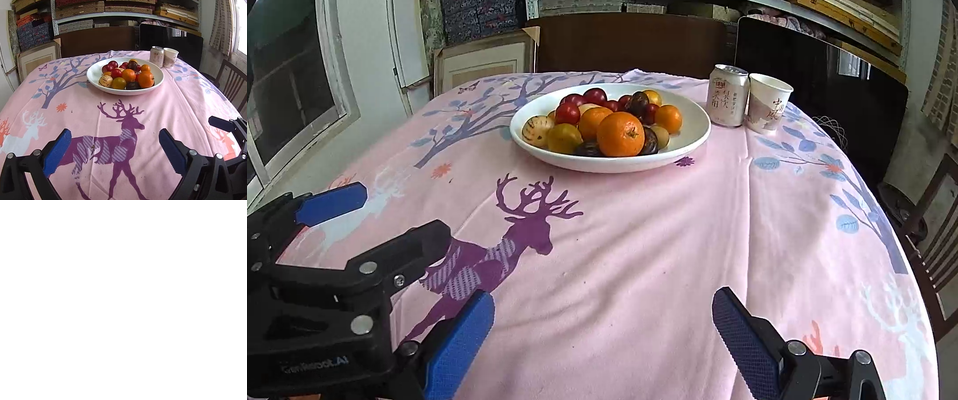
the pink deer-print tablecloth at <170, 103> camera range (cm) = 27.9
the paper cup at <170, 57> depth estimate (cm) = 42.2
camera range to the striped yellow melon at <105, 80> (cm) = 27.5
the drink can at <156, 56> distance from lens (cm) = 42.0
